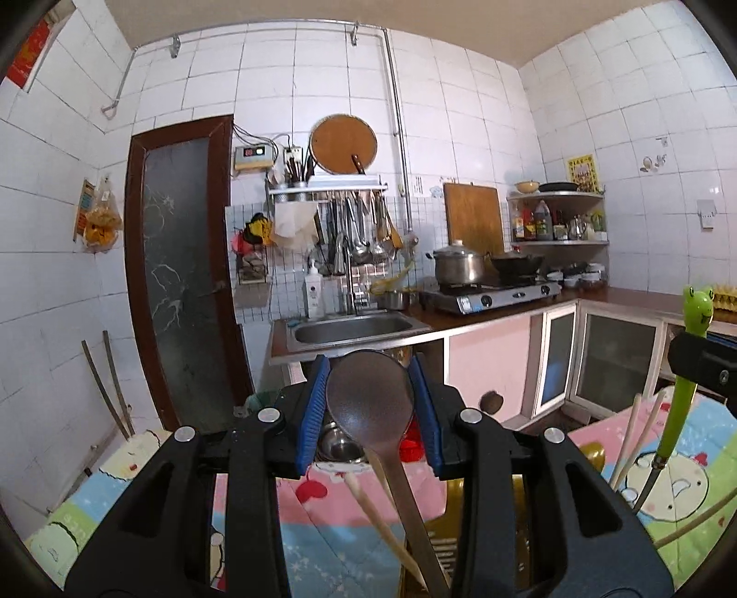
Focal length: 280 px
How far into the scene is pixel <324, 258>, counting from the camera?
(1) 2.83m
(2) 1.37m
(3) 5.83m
(2)
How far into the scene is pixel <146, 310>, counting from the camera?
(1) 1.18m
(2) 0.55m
(1)
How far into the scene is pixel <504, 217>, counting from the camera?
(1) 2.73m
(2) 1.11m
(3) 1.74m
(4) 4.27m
(3)
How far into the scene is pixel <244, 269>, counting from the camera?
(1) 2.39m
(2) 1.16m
(2)
